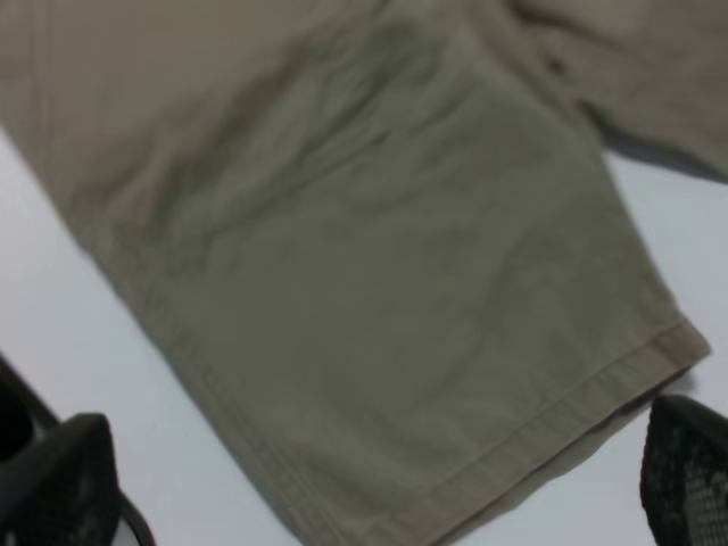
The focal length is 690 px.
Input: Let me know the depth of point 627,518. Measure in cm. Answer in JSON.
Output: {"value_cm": 35.2}
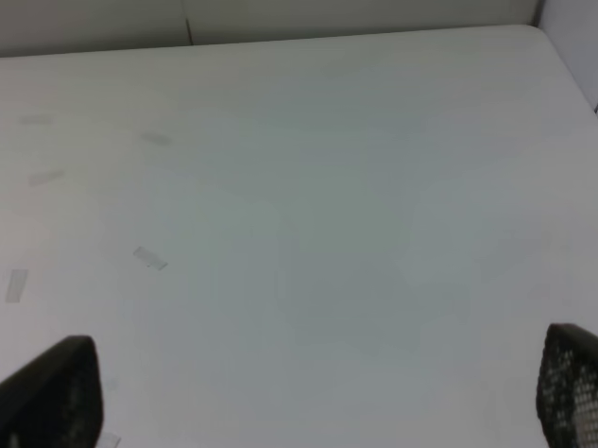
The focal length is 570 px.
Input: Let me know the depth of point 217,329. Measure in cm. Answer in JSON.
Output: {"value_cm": 43.2}
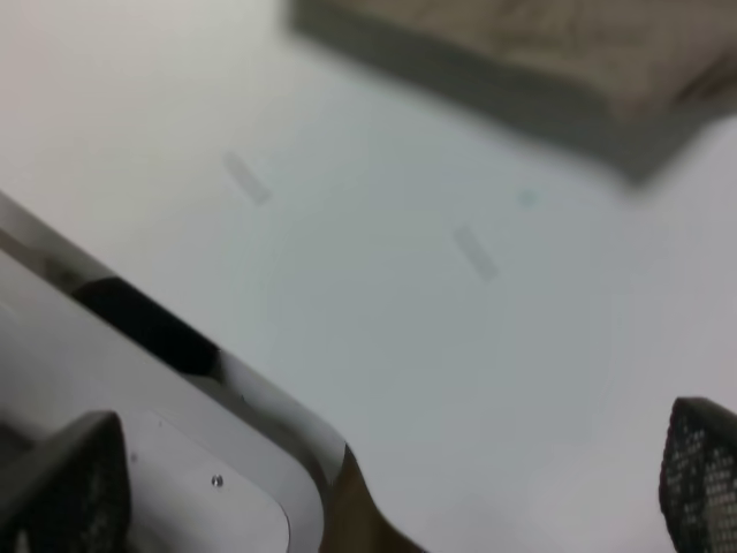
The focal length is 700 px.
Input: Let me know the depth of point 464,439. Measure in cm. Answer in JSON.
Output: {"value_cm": 36.1}
